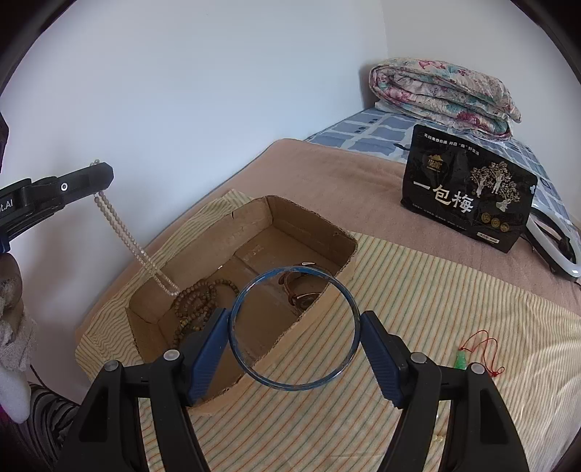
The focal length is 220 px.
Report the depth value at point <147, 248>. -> Point <147, 248> sits about 0.388 metres away.
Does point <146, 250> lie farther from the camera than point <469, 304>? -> Yes
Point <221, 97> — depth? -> Point <221, 97> sits about 0.398 metres away.
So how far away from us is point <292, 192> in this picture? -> It's roughly 0.426 metres from the lens.
